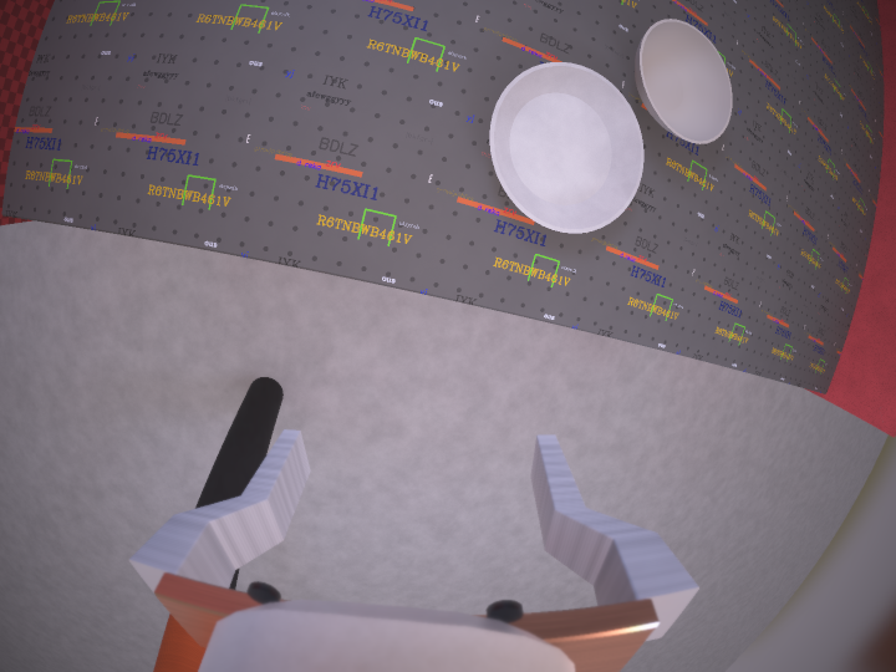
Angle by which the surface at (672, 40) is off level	52°
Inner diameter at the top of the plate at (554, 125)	15.4cm
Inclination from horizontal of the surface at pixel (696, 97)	40°
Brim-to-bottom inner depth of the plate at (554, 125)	2.1cm
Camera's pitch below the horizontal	68°
